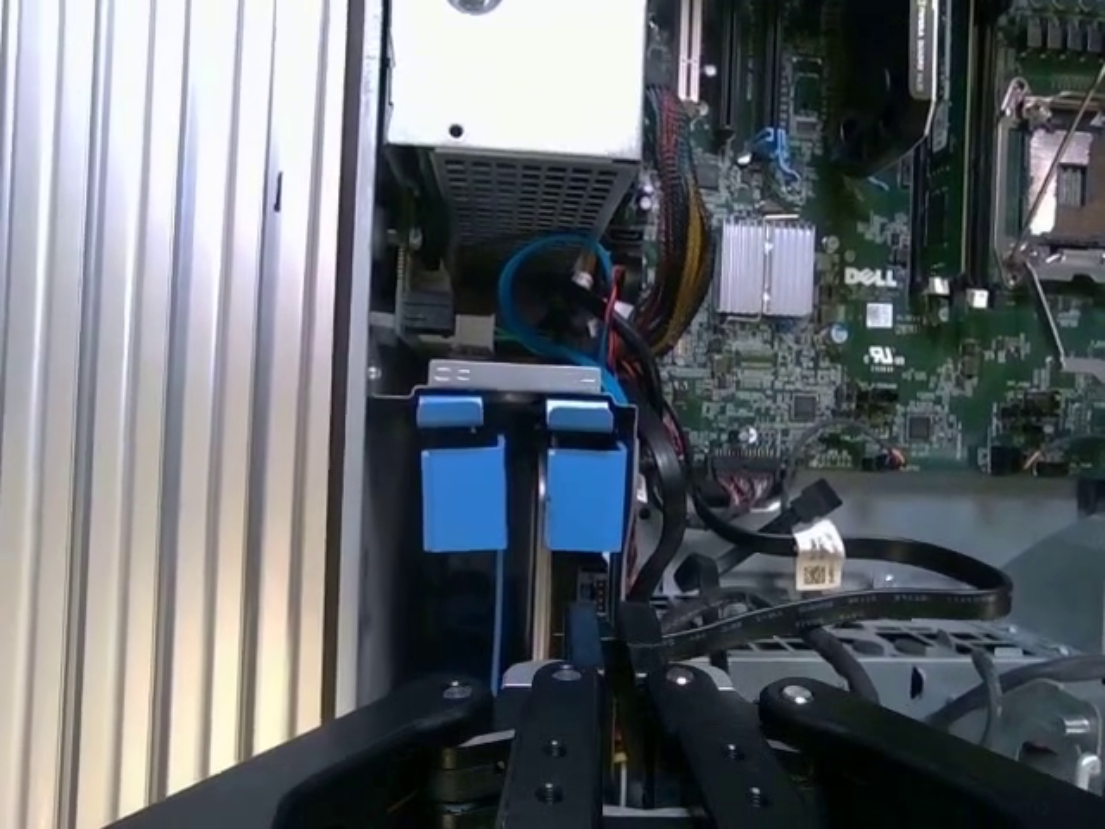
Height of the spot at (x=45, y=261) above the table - 0 inches
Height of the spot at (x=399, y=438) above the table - 6 inches
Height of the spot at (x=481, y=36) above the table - 6 inches
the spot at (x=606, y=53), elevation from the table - 6 inches
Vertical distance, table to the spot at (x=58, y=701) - 0 inches
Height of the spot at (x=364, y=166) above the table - 7 inches
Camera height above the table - 13 inches
